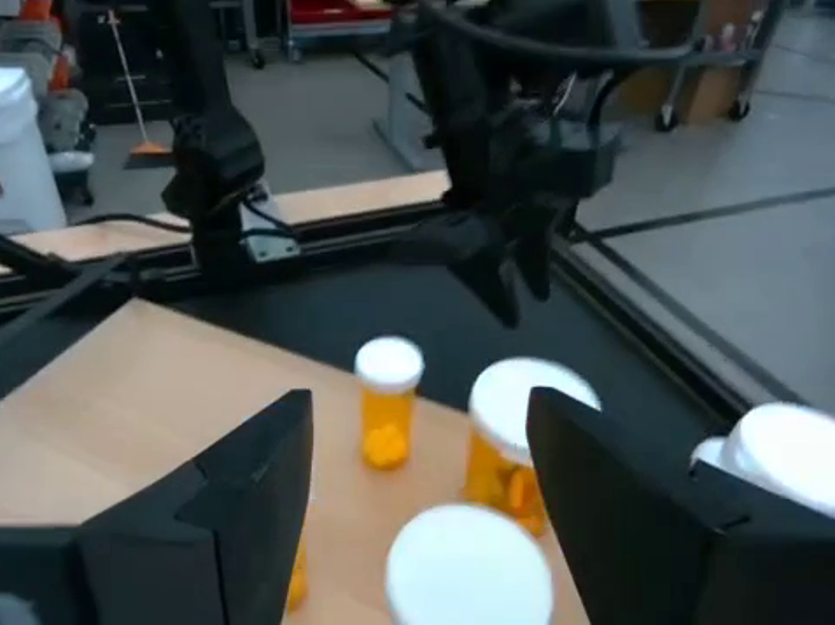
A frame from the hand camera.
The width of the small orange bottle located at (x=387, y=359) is 2.2 cm.
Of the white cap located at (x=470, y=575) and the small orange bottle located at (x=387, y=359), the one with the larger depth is the small orange bottle.
